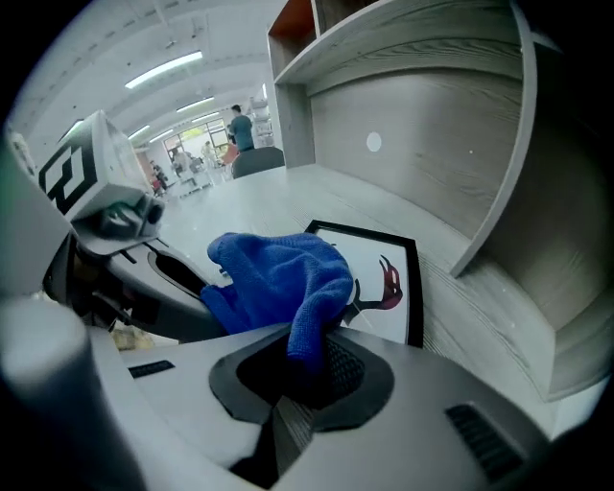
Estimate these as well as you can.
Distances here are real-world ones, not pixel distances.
The direct distance between the point at (315, 219) and the point at (361, 263) works out to 12.3 cm.
The distance between the lens and the cloth @ (279, 273) is 12.1 cm.
Comparing the point at (230, 323) with the point at (405, 129), the nearer to the camera is the point at (230, 323).
Seen from the camera, of the point at (276, 304) and the point at (359, 193) the further one is the point at (359, 193).
From the lens, the point at (361, 263) is about 17.0 cm away.
The point at (315, 219) lies at roughly 25.6 cm from the camera.
